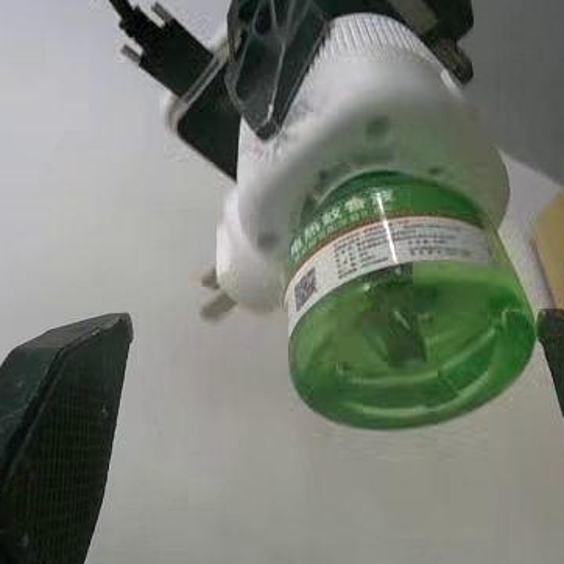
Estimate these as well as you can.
Input: The translucent green bottle width? Roughly is fine.
Output: 4 cm.
Input: How far is the translucent green bottle from where the picture was taken? Roughly is fine.
Output: 10 cm.
